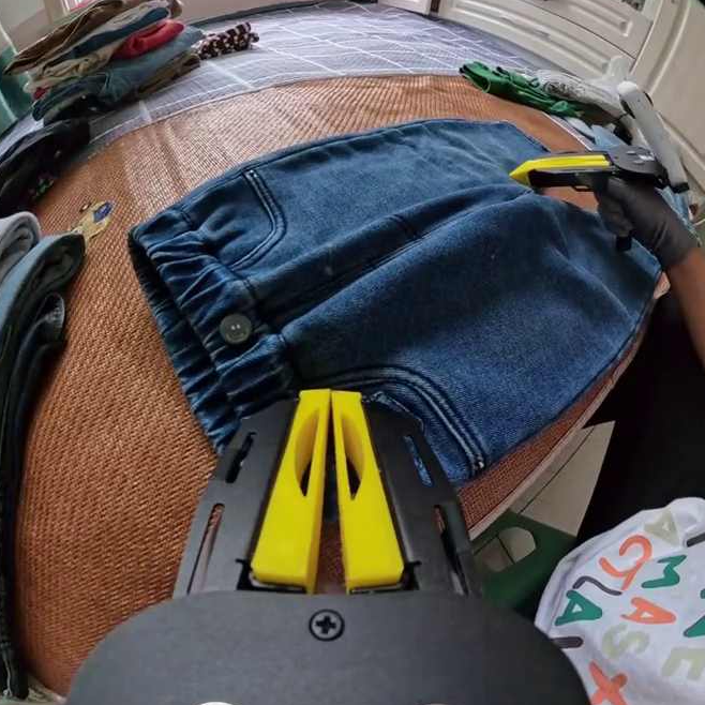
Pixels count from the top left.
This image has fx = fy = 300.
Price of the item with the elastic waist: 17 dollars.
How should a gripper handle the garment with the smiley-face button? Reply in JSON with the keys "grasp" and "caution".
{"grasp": "pinch the fabric at the edge of the waistband or a leg", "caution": "avoid pulling on the button and keep the cloth smooth to prevent creases"}

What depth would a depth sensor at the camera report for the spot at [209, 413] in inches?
8.3 in

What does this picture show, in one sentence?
A pair of blue denim pants lies on a brown woven mat between two black grippers with yellow tips, one of them held by a gloved hand, with other clothes piled around.

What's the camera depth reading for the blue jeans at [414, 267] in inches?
10.3 in

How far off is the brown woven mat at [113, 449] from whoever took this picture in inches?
7.9 in

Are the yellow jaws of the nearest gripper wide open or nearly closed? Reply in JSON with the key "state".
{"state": "nearly closed"}

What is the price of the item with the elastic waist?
It costs 17 dollars.

